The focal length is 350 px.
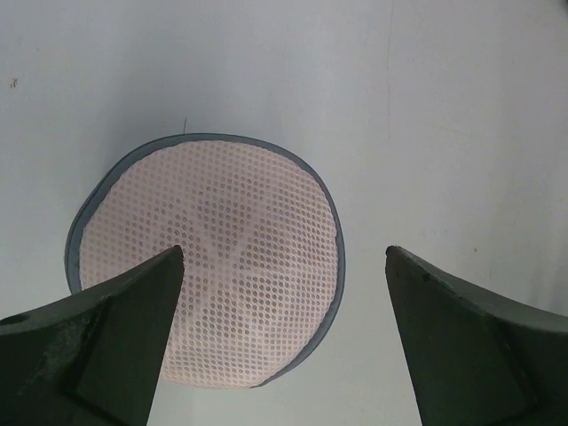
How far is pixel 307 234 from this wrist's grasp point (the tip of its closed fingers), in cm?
6.7

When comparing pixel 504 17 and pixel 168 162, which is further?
pixel 504 17

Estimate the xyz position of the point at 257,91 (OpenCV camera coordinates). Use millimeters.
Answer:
(-28, -117, 327)

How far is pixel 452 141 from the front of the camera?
0.377m

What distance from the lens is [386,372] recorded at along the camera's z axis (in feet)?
1.231

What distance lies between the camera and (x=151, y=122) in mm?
307

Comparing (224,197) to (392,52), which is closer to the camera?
(224,197)

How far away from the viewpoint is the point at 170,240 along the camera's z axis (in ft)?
0.623

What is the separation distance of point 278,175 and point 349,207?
0.526 ft

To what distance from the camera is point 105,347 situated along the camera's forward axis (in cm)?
8.7

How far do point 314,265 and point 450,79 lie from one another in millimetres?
287

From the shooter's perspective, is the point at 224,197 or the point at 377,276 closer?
the point at 224,197

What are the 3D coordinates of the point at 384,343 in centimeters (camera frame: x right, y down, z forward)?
(10.5, 13.7, 37.2)

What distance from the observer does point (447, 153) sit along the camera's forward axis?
37.7cm

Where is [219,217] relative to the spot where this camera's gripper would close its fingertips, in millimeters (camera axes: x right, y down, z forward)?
(-36, -17, 45)

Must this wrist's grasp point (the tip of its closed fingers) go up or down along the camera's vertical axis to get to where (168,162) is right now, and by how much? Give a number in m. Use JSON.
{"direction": "up", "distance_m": 0.047}

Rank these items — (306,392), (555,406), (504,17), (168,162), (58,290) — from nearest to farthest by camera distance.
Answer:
(555,406) → (168,162) → (58,290) → (306,392) → (504,17)

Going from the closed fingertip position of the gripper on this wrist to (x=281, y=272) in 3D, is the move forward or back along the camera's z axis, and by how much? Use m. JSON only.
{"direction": "forward", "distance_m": 0.056}

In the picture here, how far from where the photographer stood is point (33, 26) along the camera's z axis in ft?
0.928

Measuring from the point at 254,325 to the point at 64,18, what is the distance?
29.6 cm

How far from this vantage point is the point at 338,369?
14.24 inches

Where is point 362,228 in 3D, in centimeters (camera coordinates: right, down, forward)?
(7.8, 1.3, 35.9)

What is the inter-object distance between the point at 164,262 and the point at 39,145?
24.1 centimetres

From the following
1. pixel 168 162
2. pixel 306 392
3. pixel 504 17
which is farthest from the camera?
pixel 504 17

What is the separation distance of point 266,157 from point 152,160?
0.214 ft

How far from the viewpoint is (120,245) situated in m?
0.188

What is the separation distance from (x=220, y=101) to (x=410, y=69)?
0.662 feet
